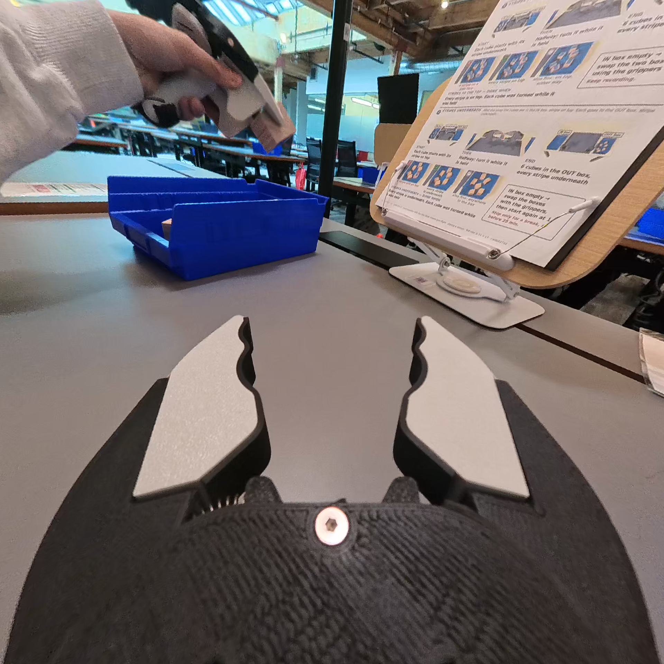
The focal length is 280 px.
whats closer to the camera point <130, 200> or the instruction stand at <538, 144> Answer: instruction stand at <538, 144>
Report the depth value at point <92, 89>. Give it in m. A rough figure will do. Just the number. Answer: 0.27
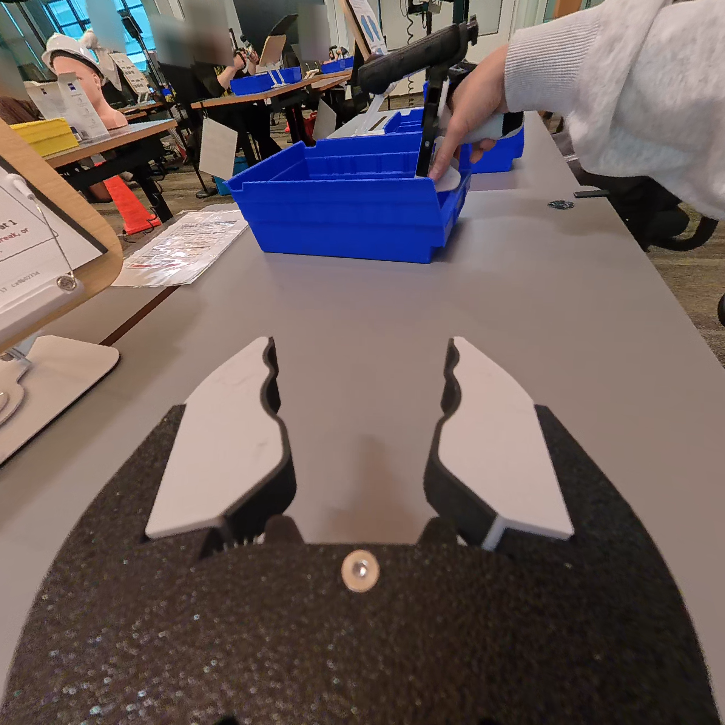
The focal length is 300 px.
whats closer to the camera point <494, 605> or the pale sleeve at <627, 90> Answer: point <494, 605>
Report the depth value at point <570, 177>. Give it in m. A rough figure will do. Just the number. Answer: 0.56
